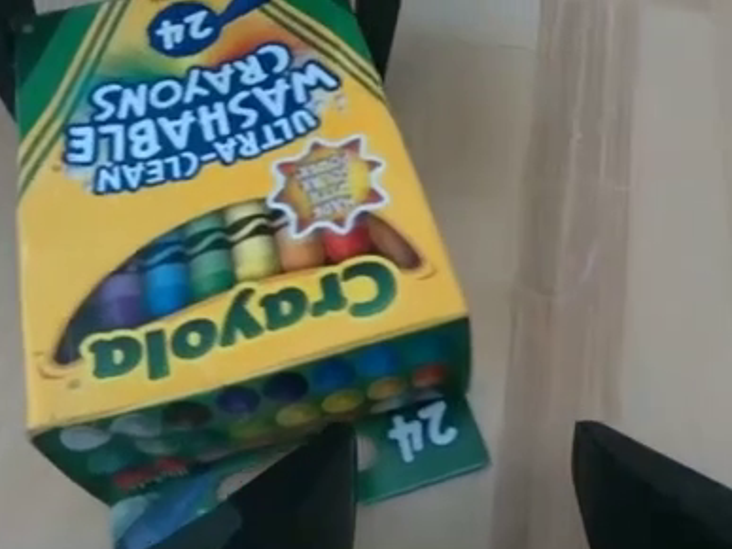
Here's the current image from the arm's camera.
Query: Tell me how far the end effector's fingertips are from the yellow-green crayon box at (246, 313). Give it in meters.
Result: Distance from the claw tips to the yellow-green crayon box at (246, 313) is estimated at 0.045 meters.
